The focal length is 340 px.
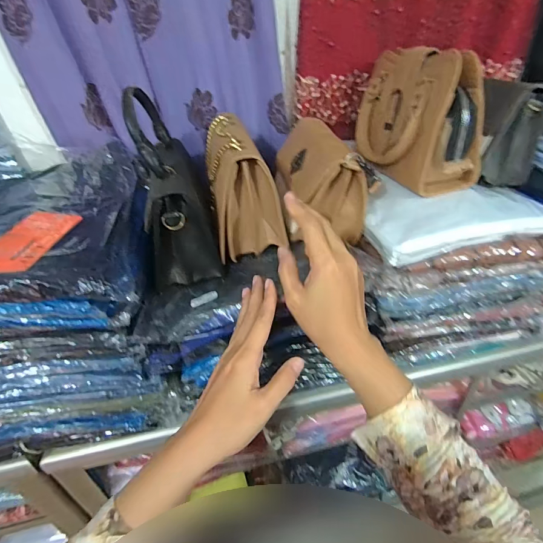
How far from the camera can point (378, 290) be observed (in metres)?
0.435

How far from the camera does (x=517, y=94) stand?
1.420 ft

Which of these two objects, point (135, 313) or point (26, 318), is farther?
point (135, 313)

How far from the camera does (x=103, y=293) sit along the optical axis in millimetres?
348

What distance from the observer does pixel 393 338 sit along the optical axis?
0.505m

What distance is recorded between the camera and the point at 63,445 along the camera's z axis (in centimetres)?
45.5

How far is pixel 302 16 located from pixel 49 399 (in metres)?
0.641

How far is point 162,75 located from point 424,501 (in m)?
0.634

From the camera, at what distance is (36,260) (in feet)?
1.150

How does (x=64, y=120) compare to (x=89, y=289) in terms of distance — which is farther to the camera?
(x=64, y=120)

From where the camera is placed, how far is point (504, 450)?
0.969m

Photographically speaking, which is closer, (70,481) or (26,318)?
(26,318)

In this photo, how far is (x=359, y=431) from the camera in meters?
0.331

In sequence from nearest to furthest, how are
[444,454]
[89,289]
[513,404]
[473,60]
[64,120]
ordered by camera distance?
[444,454], [89,289], [473,60], [64,120], [513,404]

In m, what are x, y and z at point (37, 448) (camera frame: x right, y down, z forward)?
(-0.306, 0.234, 0.453)

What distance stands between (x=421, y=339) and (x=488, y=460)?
2.623ft

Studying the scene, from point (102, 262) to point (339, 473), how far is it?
66.7 centimetres

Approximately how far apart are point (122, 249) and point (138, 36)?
1.027 feet

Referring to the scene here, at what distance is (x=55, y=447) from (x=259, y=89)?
0.608 m

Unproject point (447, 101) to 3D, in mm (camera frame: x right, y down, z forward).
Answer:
(210, -201, 411)

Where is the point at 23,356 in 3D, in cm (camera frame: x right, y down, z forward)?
(-26.4, 9.3, 37.5)

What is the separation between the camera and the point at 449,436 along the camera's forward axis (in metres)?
0.297

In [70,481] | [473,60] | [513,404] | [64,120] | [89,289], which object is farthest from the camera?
[513,404]
